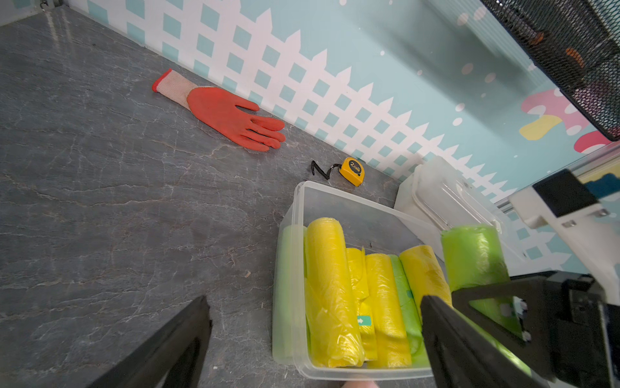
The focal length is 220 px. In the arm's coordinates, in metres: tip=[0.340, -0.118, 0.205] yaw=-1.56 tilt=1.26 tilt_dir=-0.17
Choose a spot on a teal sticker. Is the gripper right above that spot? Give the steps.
Teal sticker: at (365, 321)
Where the gripper would land: (218, 361)
Gap right in the image ≈ 0.156 m
Gap up in the image ≈ 0.042 m
Image right, in the arm's axes = (cos(yaw), sin(yaw)) = (cos(-1.56), sin(-1.56)) = (0.011, -1.000)
Image up, in the arm's axes = (-sin(yaw), cos(yaw)) = (1.000, 0.011)
Move = gap right × image right + gap up × image up = 0.156 × (0.011, -1.000) + 0.042 × (1.000, 0.011) = (0.044, -0.156) m
Target = tip + move = (0.340, -0.118) + (0.044, -0.156) = (0.384, -0.274) m
Length of the move = √(0.044² + (-0.156)²) = 0.162 m
Lined up (within 0.02 m)? 0.162 ≥ 0.02, so no
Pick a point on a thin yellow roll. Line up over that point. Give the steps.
Thin yellow roll: at (336, 349)
Where the gripper would land: (218, 361)
Gap right in the image ≈ 0.082 m
Gap up in the image ≈ 0.004 m
Image right, in the arm's axes = (cos(yaw), sin(yaw)) = (cos(-1.56), sin(-1.56)) = (0.011, -1.000)
Image up, in the arm's axes = (-sin(yaw), cos(yaw)) = (1.000, 0.011)
Move = gap right × image right + gap up × image up = 0.082 × (0.011, -1.000) + 0.004 × (1.000, 0.011) = (0.005, -0.082) m
Target = tip + move = (0.340, -0.118) + (0.005, -0.082) = (0.345, -0.200) m
Length of the move = √(0.005² + (-0.082)²) = 0.082 m
Already lined up (within 0.02 m)? 0.082 ≥ 0.02, so no
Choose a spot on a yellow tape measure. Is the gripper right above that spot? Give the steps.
Yellow tape measure: at (352, 170)
Where the gripper would land: (218, 361)
Gap right in the image ≈ 0.190 m
Gap up in the image ≈ 0.330 m
Image right, in the arm's axes = (cos(yaw), sin(yaw)) = (cos(-1.56), sin(-1.56)) = (0.011, -1.000)
Image up, in the arm's axes = (-sin(yaw), cos(yaw)) = (1.000, 0.011)
Move = gap right × image right + gap up × image up = 0.190 × (0.011, -1.000) + 0.330 × (1.000, 0.011) = (0.332, -0.186) m
Target = tip + move = (0.340, -0.118) + (0.332, -0.186) = (0.672, -0.304) m
Length of the move = √(0.332² + (-0.186)²) = 0.381 m
Lined up (within 0.02 m)? 0.381 ≥ 0.02, so no
